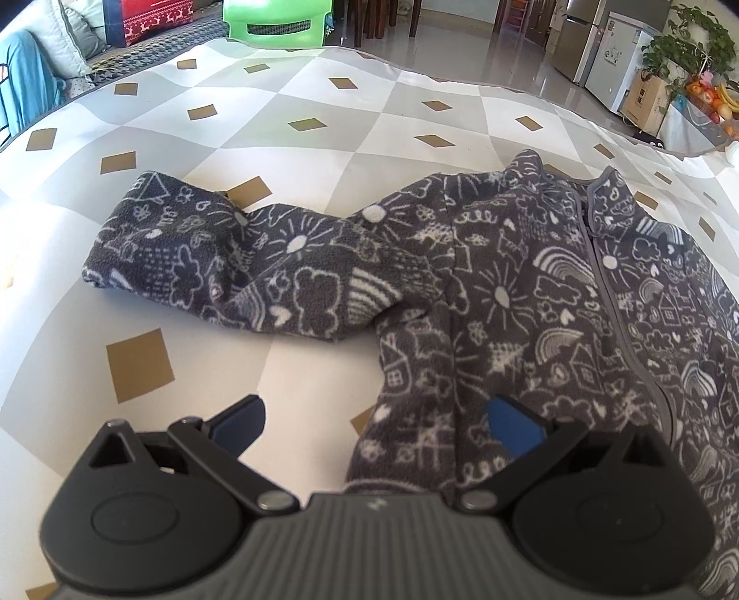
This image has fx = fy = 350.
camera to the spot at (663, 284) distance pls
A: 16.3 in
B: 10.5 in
B
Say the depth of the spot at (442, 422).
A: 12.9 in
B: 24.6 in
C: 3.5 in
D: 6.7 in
D
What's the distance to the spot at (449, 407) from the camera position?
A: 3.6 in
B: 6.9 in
B
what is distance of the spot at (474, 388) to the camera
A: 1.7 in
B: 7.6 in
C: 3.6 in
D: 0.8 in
B
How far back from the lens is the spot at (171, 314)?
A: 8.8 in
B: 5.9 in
A
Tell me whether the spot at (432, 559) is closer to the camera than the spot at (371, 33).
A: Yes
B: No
A
